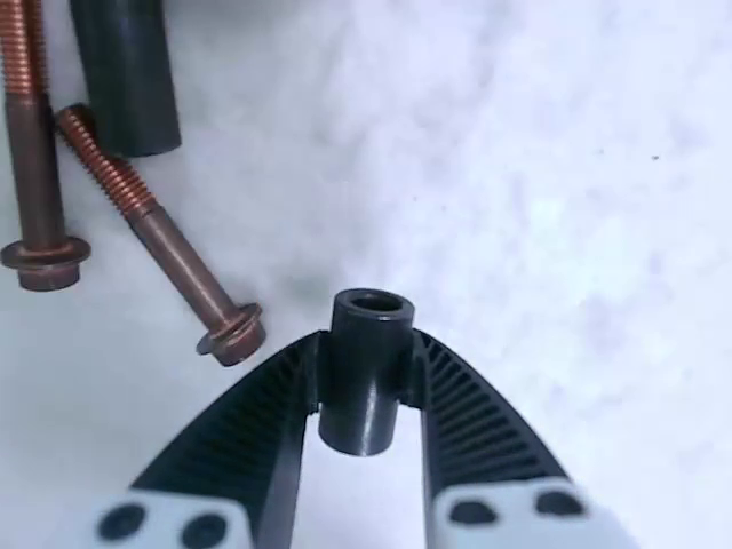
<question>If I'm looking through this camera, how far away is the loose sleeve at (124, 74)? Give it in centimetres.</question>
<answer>About 10.5 cm</answer>
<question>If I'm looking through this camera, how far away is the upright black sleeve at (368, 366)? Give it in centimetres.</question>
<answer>About 11.6 cm</answer>
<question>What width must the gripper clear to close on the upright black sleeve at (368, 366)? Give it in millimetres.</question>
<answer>About 22 mm</answer>
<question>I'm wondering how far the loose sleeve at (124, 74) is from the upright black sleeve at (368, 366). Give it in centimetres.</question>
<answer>About 7.9 cm</answer>
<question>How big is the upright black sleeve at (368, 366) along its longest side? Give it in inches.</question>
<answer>About 1.6 in</answer>
